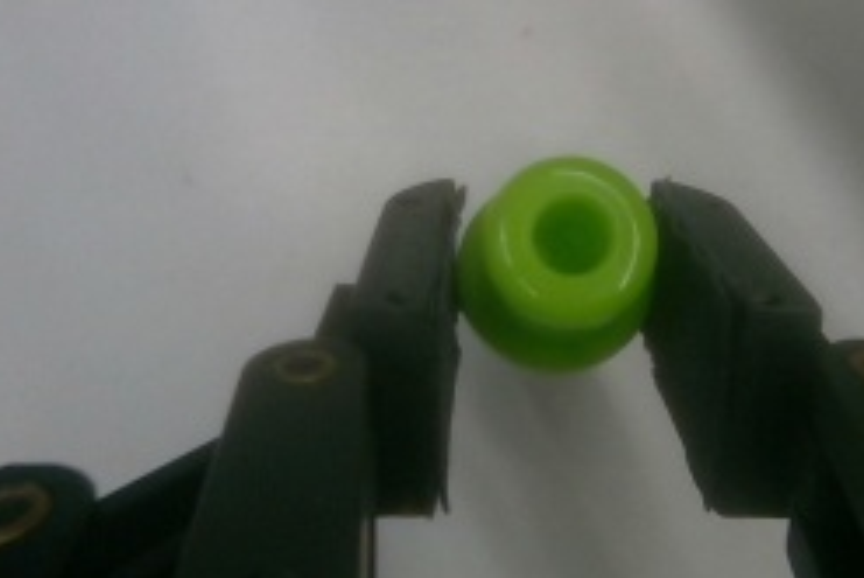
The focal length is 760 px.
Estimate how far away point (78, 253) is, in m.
0.137
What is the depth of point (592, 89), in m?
0.150
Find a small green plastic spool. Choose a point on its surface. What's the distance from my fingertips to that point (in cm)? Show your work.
Where the fingertips would meet: at (545, 233), depth: about 11.2 cm
Small green plastic spool: at (561, 236), depth: about 8.9 cm
Forward = object depth - fingertip depth = 8.9 - 11.2 = -2.3 cm
Right of the fingertips: about 0.0 cm
Down from the fingertips: about -0.1 cm
Straight-line distance = sqrt(forward^2 + right^2 + down^2) = sqrt((-2.3)^2 + 0.0^2 + (-0.1)^2) = 2.3 cm
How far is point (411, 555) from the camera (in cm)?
12.2
